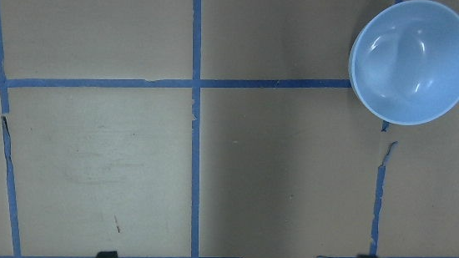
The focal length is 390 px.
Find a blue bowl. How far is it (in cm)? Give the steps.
Pixel: (404, 56)
Edges: (403, 2), (403, 124)
Size in pixels = 124 - 2 = 122 px
True size ≈ 13.3 cm
Depth = focal length · true size / size in pixels = 390 · 13.3 / 122 = 42.5 cm
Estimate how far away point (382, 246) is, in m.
0.524
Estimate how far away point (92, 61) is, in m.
0.480
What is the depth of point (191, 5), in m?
0.465
